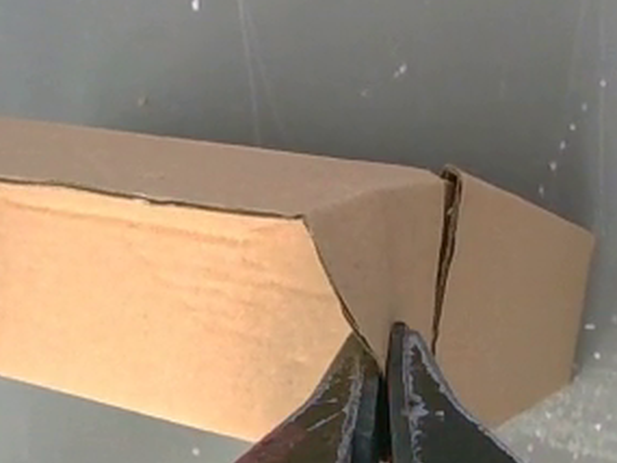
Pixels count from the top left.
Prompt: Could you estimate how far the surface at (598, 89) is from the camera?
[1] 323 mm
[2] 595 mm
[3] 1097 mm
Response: 1

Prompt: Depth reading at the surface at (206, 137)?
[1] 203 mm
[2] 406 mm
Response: 2

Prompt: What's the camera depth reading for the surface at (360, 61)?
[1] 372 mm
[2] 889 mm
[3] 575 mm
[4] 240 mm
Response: 1

